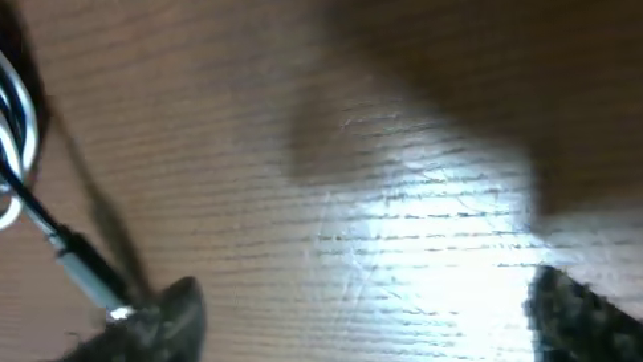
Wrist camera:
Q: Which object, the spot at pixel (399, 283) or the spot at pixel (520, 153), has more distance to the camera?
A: the spot at pixel (399, 283)
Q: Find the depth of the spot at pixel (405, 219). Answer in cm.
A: around 12 cm
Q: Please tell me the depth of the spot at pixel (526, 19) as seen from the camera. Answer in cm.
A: around 9 cm
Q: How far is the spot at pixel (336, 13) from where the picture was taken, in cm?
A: around 10 cm
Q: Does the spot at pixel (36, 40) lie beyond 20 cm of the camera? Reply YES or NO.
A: NO
